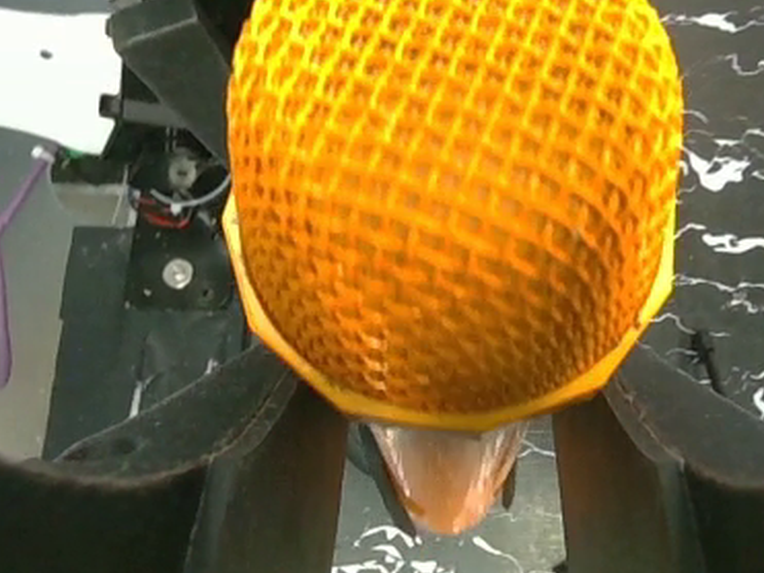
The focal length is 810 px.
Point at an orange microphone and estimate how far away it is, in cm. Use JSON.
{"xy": [454, 95], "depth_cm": 7.3}
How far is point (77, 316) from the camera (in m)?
0.54
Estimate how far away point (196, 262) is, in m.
0.54
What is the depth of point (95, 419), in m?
0.51
